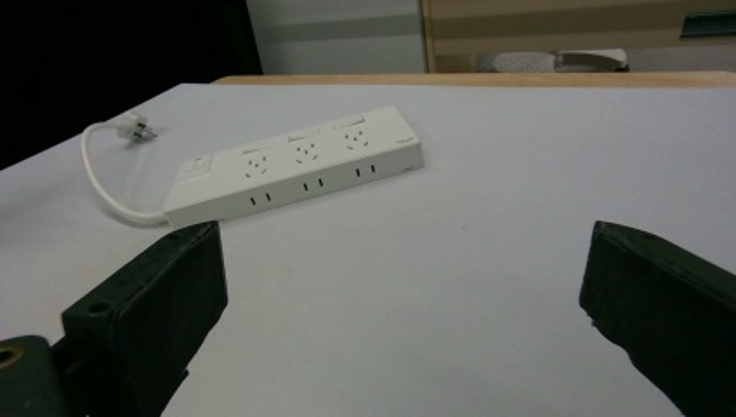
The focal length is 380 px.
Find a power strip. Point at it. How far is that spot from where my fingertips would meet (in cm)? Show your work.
Where the fingertips would meet: pixel (397, 230), depth ≈ 11.2 cm
Power strip: pixel (315, 160), depth ≈ 30.9 cm
Ahead = object depth − fingertip depth = 30.9 − 11.2 = 19.7 cm
Right of the fingertips ≈ -5.2 cm
Down from the fingertips ≈ -4.5 cm
Distance = √(ahead² + right² + down²) = √(19.7² + (-5.2)² + (-4.5)²) = 20.9 cm
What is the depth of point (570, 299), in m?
0.190
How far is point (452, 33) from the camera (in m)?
1.450
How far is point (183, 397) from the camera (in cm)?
18.8
